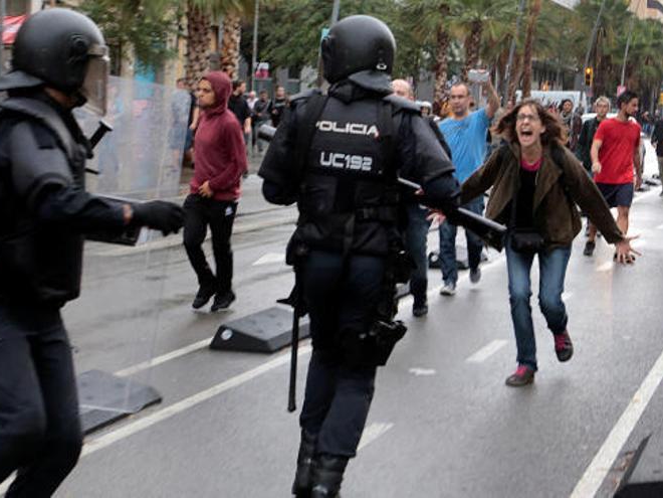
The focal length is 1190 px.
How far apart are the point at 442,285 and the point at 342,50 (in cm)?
665

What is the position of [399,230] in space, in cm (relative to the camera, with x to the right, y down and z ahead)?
(26, -7, 461)

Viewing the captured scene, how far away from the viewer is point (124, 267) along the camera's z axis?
532 centimetres

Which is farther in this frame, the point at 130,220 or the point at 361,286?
the point at 361,286

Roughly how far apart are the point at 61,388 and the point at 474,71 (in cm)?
469

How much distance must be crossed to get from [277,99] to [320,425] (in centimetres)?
2431

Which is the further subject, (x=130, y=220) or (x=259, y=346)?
(x=259, y=346)

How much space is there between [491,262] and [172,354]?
603cm

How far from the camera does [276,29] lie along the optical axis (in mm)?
45351

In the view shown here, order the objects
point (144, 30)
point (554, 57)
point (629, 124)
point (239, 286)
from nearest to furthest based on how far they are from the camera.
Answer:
point (239, 286), point (629, 124), point (144, 30), point (554, 57)

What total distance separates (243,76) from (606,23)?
98.3 feet

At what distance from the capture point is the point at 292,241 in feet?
15.2

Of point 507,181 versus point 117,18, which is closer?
point 507,181

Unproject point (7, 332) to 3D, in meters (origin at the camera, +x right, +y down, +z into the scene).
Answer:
(-0.97, 0.25, 3.55)

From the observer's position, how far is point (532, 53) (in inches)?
2288

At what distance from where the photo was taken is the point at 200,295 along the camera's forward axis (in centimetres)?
915

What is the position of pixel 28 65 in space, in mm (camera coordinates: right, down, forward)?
(-923, -557, 3623)

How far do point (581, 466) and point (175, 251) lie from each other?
25.1 ft

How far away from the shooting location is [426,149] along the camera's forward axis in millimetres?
4443

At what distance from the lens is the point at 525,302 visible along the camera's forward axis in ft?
23.3

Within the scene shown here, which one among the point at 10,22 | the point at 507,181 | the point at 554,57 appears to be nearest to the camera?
the point at 507,181

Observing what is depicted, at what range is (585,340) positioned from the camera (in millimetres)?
8643

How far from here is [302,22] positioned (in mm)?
37866
